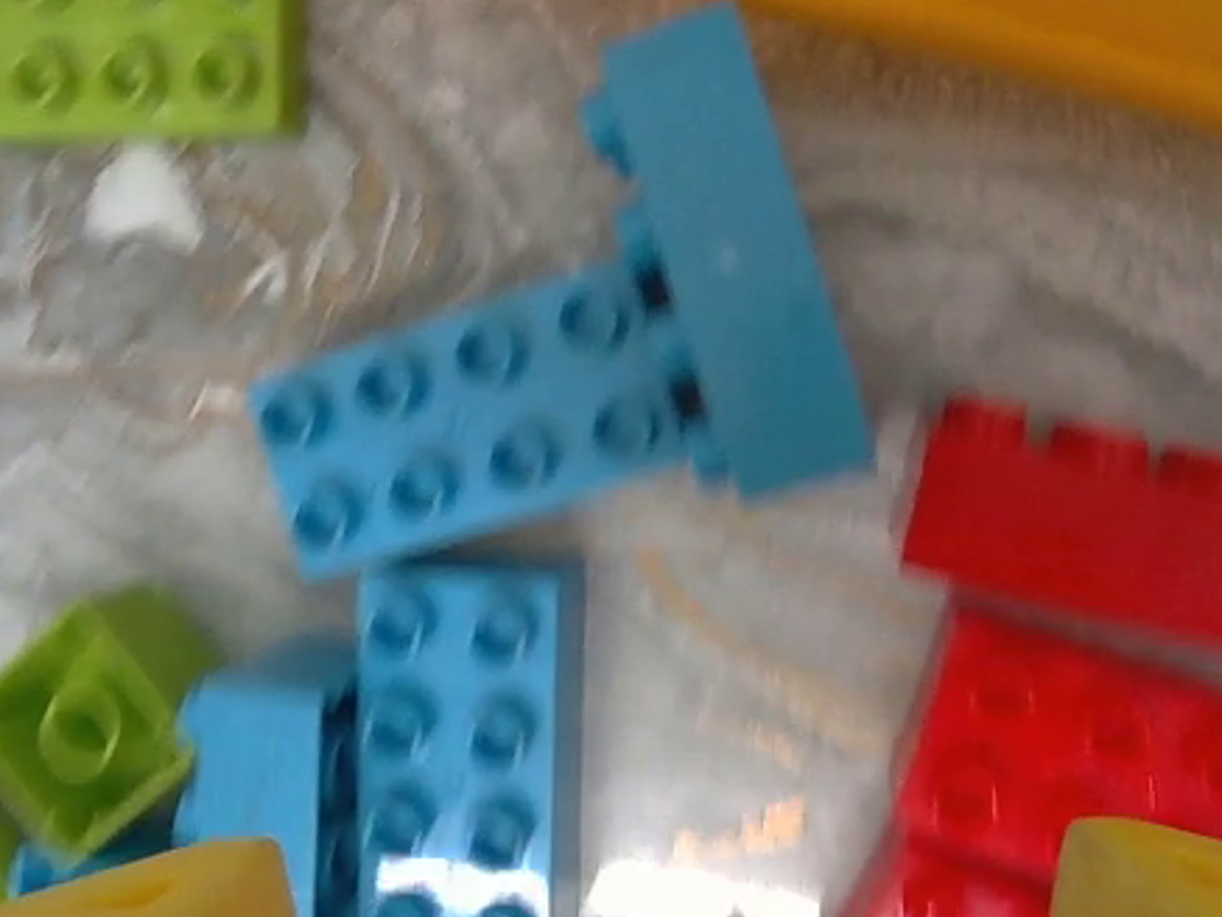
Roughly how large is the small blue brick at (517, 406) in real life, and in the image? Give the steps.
Actual size ≈ 6.2 cm
Edge pixels: (277, 487), (653, 361)
Size in the image = √((653 − 277)² + (487 − 361)²) = 397 px
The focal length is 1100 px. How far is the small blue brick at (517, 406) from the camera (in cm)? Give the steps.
Depth = focal length × actual size / size in the image = 1100 × 6.2 / 397 = 17.2 cm
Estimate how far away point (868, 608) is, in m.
0.174
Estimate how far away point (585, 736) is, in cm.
18.3
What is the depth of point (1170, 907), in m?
0.074
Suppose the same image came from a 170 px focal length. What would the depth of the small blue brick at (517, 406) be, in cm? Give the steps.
Depth = focal length × actual size / size in the image = 170 × 6.2 / 397 = 2.7 cm
